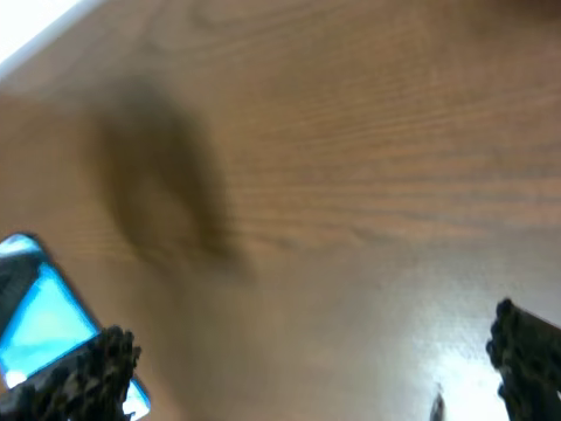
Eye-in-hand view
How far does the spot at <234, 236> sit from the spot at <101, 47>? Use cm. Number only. 32.9
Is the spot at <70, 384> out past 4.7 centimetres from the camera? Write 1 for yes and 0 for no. 1
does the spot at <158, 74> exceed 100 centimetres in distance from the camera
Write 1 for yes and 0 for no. 0
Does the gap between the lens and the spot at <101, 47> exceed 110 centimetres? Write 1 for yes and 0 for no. 0
